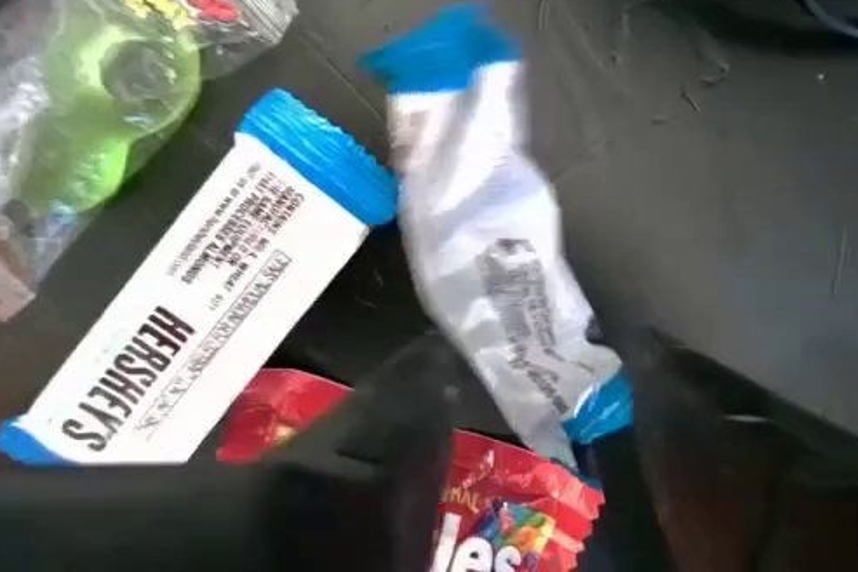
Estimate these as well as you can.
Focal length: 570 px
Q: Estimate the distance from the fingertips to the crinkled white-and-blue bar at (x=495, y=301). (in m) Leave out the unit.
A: 0.017
